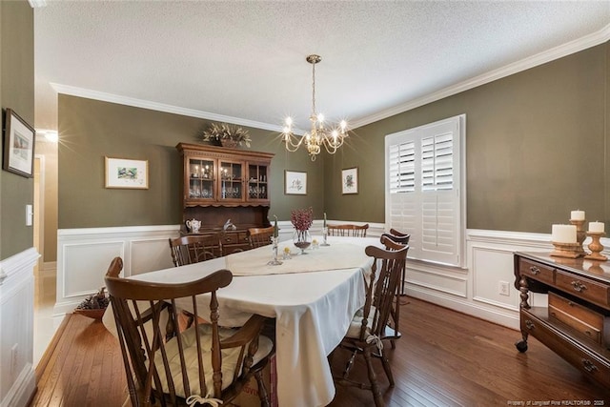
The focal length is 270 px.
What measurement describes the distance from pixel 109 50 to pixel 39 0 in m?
0.60

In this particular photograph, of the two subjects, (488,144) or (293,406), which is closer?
(293,406)

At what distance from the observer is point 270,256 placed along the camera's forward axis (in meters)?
2.17

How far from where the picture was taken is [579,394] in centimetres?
172

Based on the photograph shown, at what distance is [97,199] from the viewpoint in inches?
129

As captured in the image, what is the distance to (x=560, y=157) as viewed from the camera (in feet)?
7.80

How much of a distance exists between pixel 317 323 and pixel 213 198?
2.97 meters

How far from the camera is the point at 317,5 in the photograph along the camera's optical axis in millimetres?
1832

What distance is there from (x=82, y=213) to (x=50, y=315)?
1.20 m

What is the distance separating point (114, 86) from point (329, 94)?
2.46m

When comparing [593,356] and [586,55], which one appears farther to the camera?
[586,55]

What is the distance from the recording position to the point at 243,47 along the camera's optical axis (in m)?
2.29

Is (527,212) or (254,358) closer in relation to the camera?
(254,358)

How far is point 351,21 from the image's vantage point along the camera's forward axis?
6.51 ft

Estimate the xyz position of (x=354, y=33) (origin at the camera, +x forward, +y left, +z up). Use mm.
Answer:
(2125, -387, 1339)

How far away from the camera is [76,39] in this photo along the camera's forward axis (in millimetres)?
2182

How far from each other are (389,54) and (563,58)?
4.98 ft

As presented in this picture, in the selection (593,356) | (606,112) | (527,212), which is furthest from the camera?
(527,212)

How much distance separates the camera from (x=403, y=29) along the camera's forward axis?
2.07 metres

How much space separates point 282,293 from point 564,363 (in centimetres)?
236

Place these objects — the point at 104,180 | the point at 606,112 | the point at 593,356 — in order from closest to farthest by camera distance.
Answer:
the point at 593,356, the point at 606,112, the point at 104,180

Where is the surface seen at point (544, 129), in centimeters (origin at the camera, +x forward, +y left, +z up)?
(247, -220, 68)

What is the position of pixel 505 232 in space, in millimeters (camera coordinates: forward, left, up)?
(2721, -2028, -289)
